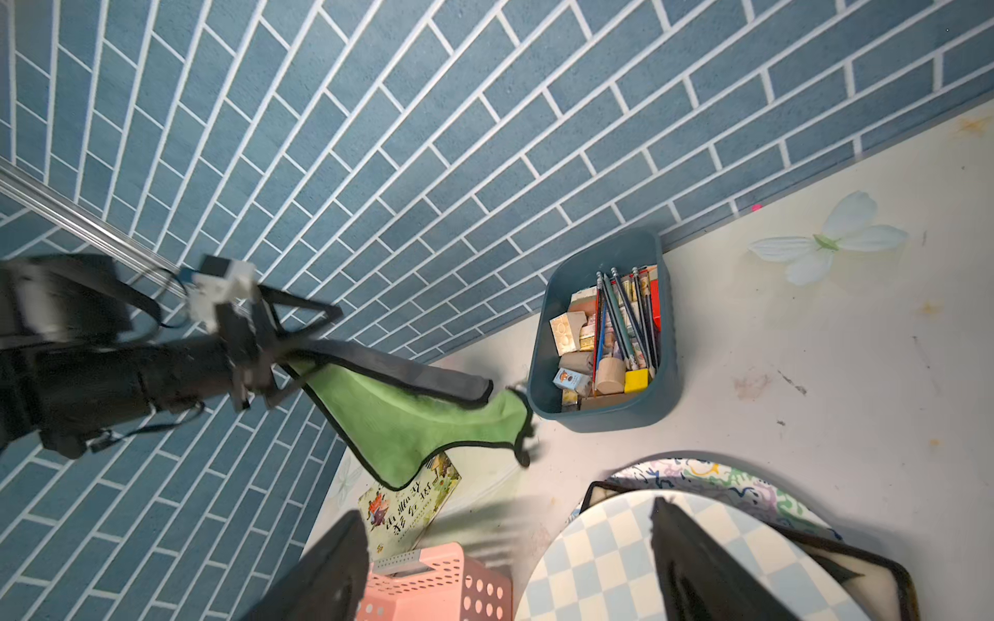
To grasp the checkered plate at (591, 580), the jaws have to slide right.
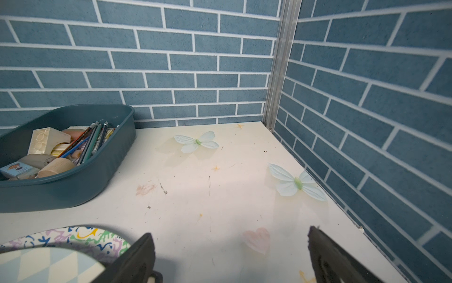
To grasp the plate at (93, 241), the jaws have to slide left.
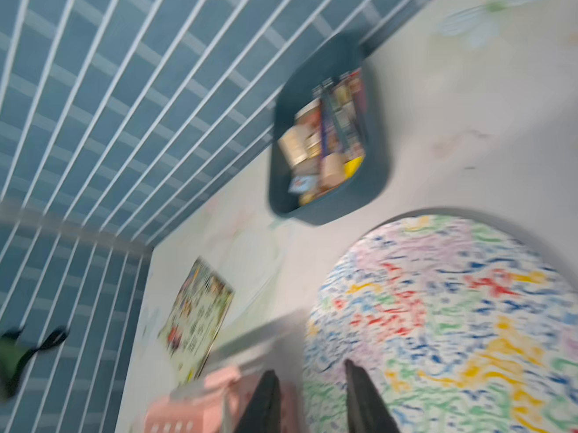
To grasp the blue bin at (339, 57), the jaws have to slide right.
